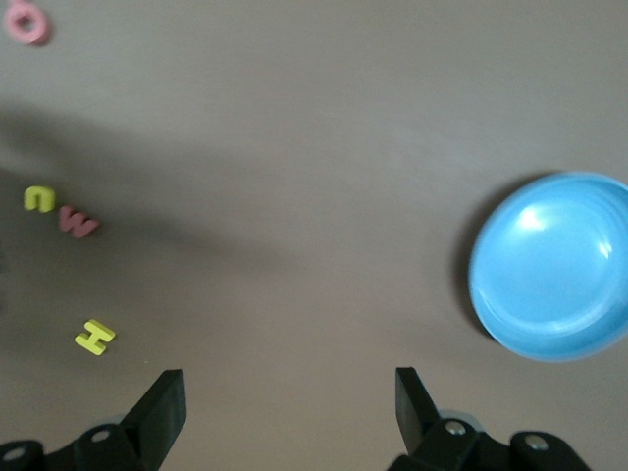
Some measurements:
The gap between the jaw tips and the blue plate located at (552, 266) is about 36 cm.
